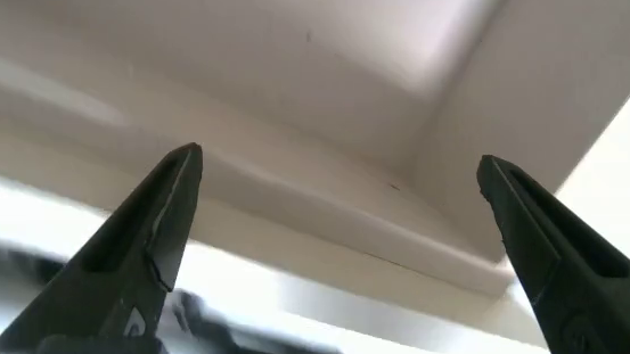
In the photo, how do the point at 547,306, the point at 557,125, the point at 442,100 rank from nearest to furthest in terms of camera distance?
1. the point at 547,306
2. the point at 557,125
3. the point at 442,100

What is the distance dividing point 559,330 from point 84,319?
102 mm

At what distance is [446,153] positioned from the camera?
0.782 ft

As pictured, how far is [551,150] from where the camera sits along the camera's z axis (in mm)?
167

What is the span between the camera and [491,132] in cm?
20.6

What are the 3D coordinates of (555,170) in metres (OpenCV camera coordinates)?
(0.107, -0.003, 0.164)

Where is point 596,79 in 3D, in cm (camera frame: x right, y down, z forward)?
(12.0, -4.2, 15.7)

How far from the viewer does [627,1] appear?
6.03 inches

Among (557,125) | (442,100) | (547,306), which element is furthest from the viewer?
(442,100)

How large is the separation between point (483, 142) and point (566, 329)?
0.141m

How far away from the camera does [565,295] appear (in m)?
0.085

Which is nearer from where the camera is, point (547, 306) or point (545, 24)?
point (547, 306)

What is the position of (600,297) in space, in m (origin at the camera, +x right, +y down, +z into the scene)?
(0.057, 0.024, 0.074)

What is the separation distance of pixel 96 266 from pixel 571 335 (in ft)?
0.346

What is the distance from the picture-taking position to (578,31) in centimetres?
17.2

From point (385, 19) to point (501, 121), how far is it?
99 mm

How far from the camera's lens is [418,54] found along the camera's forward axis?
0.252 meters

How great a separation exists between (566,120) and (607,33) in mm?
39

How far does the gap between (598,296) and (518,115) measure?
138 millimetres

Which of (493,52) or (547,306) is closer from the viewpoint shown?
(547,306)

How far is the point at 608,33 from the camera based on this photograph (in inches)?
6.17

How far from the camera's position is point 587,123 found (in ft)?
0.509
